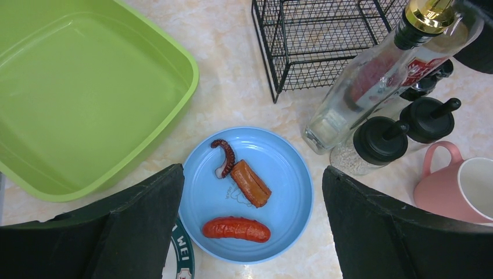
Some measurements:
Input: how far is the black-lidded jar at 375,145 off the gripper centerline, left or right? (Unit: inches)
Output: 6.1 right
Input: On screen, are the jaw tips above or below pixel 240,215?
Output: above
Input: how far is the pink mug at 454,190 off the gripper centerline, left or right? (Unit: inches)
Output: 10.2 right
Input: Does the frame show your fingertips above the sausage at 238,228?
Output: yes
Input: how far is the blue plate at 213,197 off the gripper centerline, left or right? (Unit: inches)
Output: 2.2 left
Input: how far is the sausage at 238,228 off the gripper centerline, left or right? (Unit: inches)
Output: 0.7 left
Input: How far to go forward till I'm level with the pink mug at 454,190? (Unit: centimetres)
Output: 7.4
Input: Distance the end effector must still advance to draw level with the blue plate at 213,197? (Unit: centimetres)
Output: 9.5
